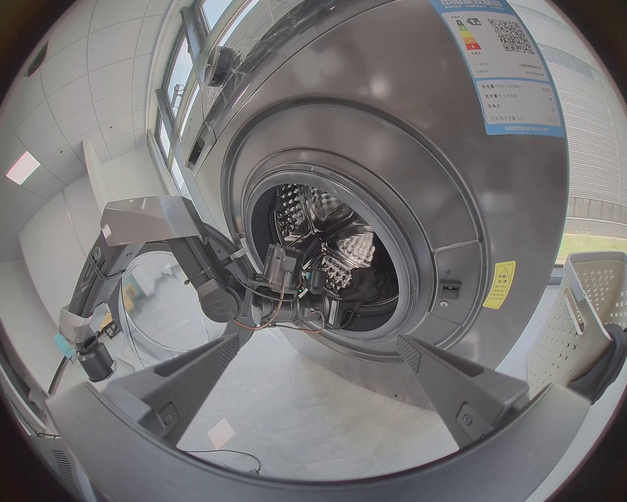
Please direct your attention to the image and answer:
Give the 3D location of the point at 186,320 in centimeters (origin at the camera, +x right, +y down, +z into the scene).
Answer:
(-33.2, 18.4, 36.0)

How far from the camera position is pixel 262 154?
200 mm

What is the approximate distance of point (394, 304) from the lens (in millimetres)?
283

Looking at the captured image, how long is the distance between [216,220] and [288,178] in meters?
0.306

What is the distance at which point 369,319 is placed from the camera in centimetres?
31.0

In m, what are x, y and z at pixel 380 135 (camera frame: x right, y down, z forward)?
(0.053, -0.090, 0.112)

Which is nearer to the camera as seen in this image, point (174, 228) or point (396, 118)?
point (396, 118)

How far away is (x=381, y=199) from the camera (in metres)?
0.147

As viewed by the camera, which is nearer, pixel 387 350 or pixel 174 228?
pixel 174 228

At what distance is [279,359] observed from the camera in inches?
25.43

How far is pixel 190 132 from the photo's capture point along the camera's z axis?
0.259m

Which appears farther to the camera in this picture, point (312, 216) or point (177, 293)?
point (312, 216)

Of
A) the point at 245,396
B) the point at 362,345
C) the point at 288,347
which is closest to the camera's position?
the point at 362,345

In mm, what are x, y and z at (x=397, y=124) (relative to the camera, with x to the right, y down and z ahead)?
(61, -92, 98)

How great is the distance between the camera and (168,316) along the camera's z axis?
340mm

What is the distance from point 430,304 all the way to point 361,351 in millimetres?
213

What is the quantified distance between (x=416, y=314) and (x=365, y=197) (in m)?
0.157

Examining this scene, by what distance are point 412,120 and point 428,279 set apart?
0.147m

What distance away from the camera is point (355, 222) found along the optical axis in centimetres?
52.1

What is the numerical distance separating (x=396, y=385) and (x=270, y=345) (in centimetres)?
59.2

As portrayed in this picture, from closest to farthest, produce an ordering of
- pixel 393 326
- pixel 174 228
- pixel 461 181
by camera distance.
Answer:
pixel 461 181 → pixel 174 228 → pixel 393 326

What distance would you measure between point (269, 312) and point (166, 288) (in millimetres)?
304

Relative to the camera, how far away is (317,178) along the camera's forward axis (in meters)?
0.169
